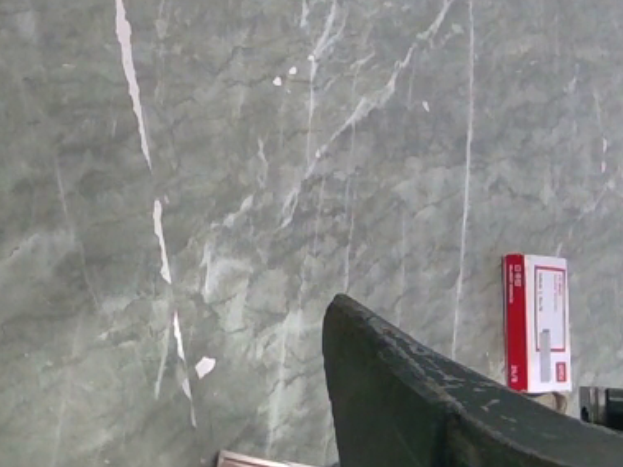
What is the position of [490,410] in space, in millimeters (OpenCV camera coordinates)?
(21, 22, 93)

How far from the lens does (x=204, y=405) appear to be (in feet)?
0.84

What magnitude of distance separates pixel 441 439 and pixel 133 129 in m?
0.19

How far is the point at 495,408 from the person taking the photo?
0.308 feet

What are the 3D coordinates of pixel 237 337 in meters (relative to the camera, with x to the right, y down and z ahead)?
(-0.029, 0.040, 0.271)

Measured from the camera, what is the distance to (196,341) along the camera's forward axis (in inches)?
10.17

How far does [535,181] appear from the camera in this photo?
417 mm

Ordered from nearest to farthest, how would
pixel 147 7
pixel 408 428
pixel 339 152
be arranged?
1. pixel 408 428
2. pixel 147 7
3. pixel 339 152

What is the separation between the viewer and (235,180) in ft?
0.92

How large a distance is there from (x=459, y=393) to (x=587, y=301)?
36.5cm

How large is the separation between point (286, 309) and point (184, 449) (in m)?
0.07

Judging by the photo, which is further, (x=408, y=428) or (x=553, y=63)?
(x=553, y=63)

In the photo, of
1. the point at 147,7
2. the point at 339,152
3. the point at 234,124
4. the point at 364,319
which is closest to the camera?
the point at 364,319

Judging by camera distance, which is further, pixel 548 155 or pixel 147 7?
pixel 548 155

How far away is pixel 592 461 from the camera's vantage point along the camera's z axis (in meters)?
0.07

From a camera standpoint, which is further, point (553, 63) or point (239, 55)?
point (553, 63)

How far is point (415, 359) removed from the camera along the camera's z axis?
0.11 meters

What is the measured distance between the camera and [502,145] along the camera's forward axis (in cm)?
40.1

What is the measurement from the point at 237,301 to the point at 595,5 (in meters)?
0.34

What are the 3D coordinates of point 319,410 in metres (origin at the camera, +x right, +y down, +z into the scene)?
(0.002, 0.072, 0.294)

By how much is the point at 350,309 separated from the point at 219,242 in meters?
0.14

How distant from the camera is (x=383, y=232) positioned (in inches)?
13.05

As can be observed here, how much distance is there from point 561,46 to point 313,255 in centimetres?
24.3
